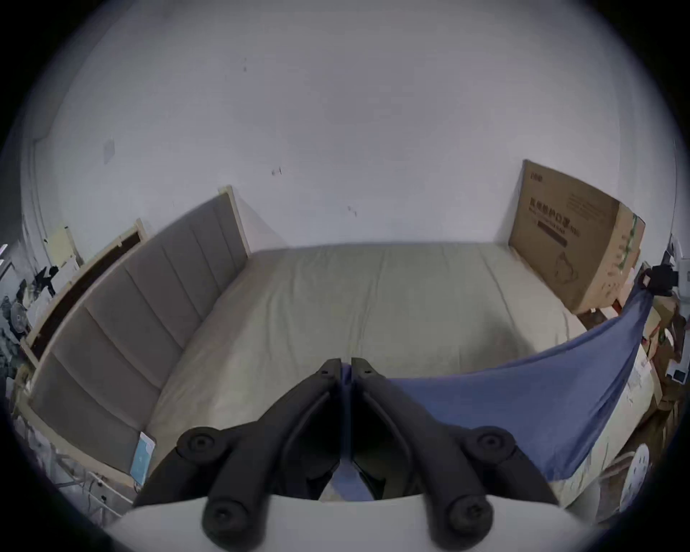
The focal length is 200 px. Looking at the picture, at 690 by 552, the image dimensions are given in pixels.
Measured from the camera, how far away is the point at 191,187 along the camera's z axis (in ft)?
2.814

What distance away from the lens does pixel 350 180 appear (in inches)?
33.08

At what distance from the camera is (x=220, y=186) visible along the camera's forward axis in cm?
86.4

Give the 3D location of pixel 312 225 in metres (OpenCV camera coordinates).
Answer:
(-0.162, -0.254, 0.980)

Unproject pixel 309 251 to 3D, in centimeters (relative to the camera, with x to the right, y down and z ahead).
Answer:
(-17.8, -13.0, 101.2)

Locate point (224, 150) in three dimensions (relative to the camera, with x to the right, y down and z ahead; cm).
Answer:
(-58.8, -61.2, 75.4)

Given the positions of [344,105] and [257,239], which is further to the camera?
[257,239]

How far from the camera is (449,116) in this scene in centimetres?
62.2

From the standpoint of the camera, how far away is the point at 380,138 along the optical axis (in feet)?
2.367

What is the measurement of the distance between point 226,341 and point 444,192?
107.3 centimetres

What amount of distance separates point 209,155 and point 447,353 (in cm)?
128.9

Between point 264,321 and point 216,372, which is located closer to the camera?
point 216,372

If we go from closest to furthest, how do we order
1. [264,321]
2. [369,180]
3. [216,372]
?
[216,372] → [264,321] → [369,180]

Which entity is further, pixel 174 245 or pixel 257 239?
pixel 257 239

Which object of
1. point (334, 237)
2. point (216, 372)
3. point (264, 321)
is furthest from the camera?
point (334, 237)

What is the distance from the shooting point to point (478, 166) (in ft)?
2.397

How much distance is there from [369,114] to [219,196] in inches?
29.93

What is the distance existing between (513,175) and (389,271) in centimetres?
83.4

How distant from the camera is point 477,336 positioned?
0.501 metres

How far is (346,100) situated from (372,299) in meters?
0.801

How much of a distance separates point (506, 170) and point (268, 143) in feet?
3.728

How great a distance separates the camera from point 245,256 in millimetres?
998

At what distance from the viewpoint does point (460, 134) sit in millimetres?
661
